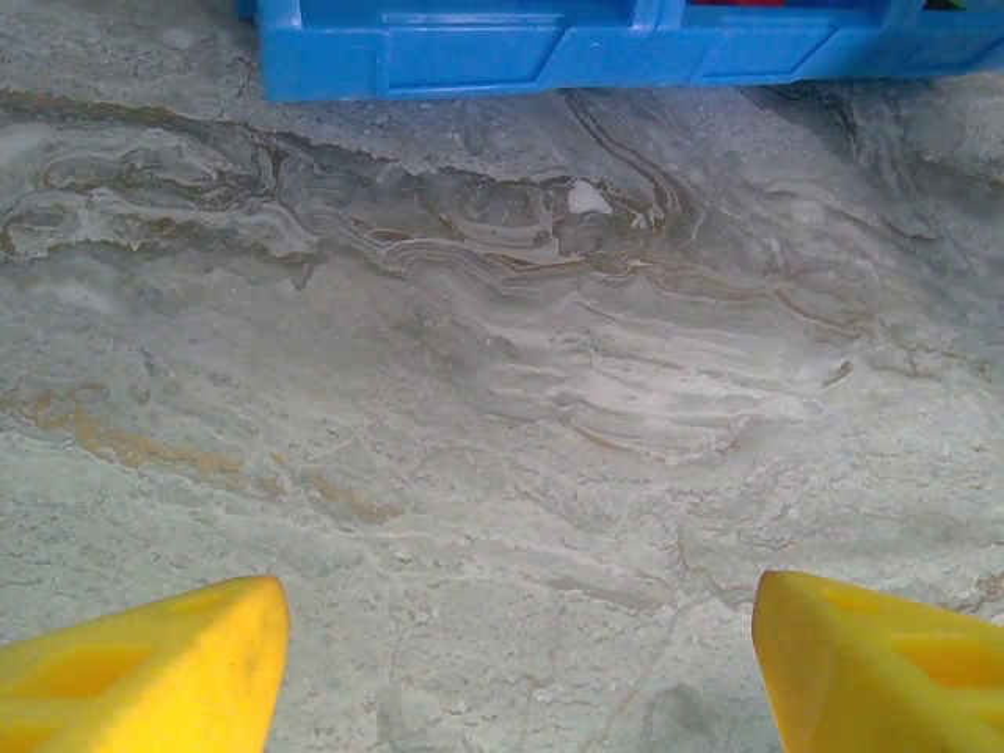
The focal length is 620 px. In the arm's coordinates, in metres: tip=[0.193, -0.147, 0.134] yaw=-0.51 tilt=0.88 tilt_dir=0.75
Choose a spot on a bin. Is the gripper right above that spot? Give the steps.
Bin: pixel (471, 47)
Where the gripper would land: (392, 615)
Offset right in the picture ≈ 0.008 m
Offset up in the picture ≈ 0.197 m
Picture right, in the arm's axes = (cos(yaw), sin(yaw)) = (cos(-0.51), sin(-0.51)) = (0.873, -0.488)
Picture up, in the arm's axes = (-sin(yaw), cos(yaw)) = (0.488, 0.873)
Move = offset right * picture right + offset up * picture up = 0.008 * (0.873, -0.488) + 0.197 * (0.488, 0.873) = (0.103, 0.168) m
Goal = tip + move = (0.193, -0.147) + (0.103, 0.168) = (0.296, 0.021) m
Distance to move = sqrt(0.103^2 + 0.168^2) = 0.197 m
Lined up (within 0.02 m)? 0.197 >= 0.02, so no
